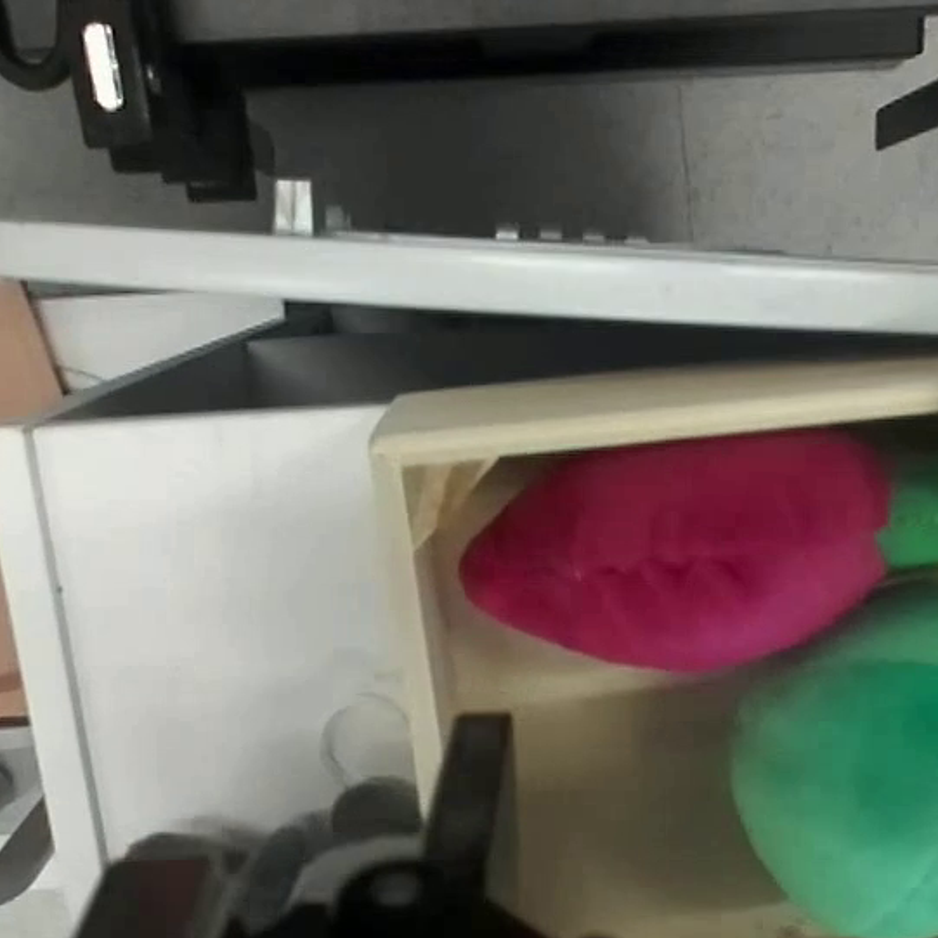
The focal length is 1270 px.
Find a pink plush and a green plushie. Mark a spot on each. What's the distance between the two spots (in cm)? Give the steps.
Pink plush: pixel (680, 552), depth ≈ 20.8 cm
Green plushie: pixel (911, 742), depth ≈ 21.2 cm
Difference across the image ≈ 5.0 cm
Depth difference = 21.2 − 20.8 = 0.4 cm
Distance = √(difference across the image² + depth difference²) = √(5.0² + 0.4²) = 5.0 cm
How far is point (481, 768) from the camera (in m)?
0.138
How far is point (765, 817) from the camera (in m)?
0.231
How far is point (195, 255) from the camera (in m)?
0.204
